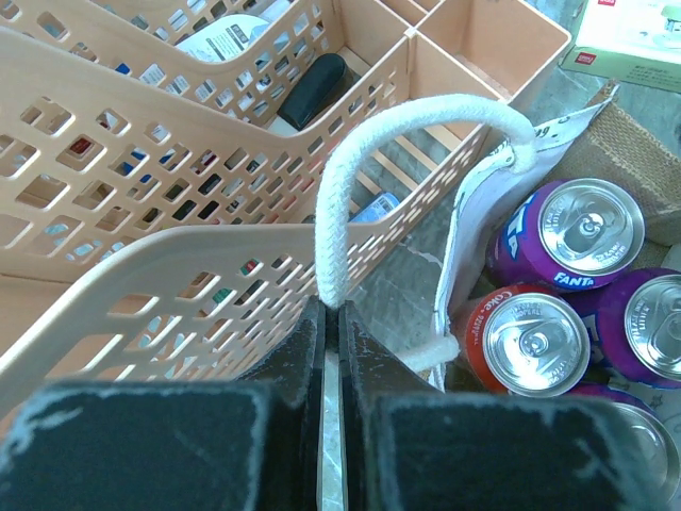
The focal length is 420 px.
How far does the camera sit from the point at [640, 298] (m)? 0.214
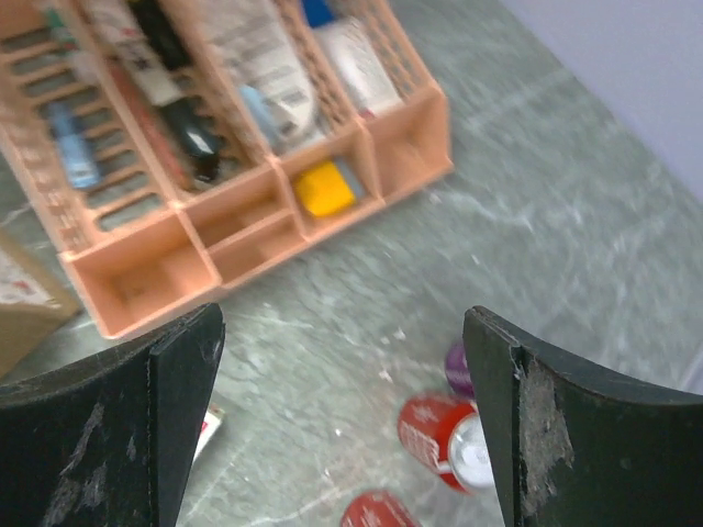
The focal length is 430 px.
How far does the camera sit from the point at [248, 387] (m)? 0.387
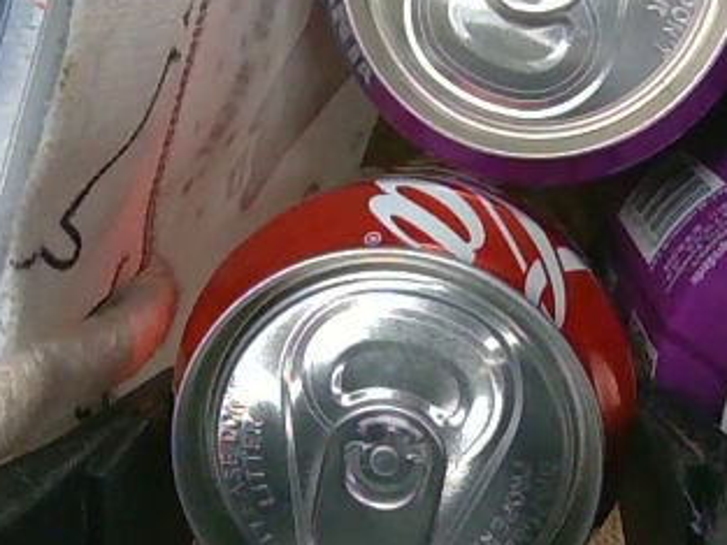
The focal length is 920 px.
How far does the camera sit from the point at [491, 202] (m)? 0.119
